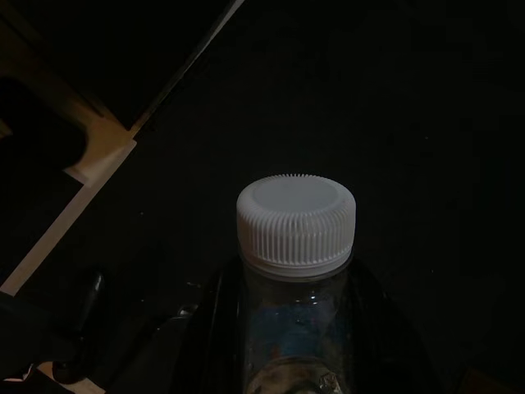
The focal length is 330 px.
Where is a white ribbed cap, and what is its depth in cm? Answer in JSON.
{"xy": [296, 219], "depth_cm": 6.7}
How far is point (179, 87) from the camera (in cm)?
59.4
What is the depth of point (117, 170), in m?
0.570
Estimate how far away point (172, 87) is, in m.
0.595
